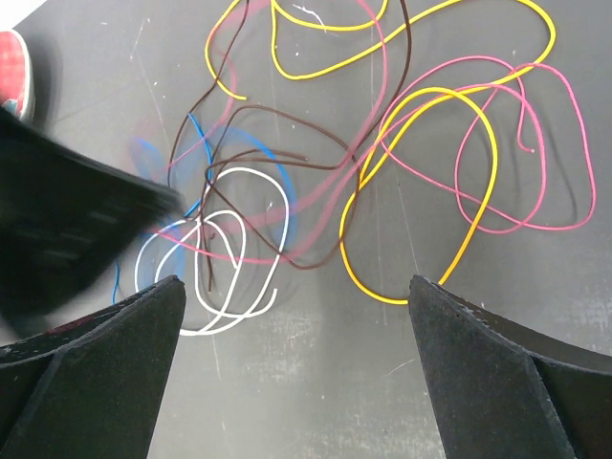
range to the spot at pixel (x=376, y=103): 8.7 in
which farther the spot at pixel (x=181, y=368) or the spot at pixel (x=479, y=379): The spot at pixel (x=181, y=368)
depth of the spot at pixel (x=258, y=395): 9.2 in
